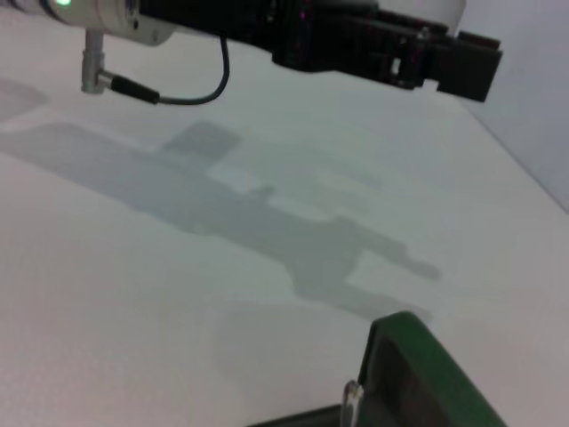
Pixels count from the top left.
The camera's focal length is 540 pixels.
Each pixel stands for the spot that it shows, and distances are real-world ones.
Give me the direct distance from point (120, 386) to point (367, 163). Estimated: 0.304 metres.
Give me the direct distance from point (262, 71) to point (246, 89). Estimated: 0.057 metres.
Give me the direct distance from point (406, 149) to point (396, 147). Estimated: 0.011 metres.
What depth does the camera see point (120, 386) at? Estimated at 0.250 metres.
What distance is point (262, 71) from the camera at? Depth: 0.592 metres.
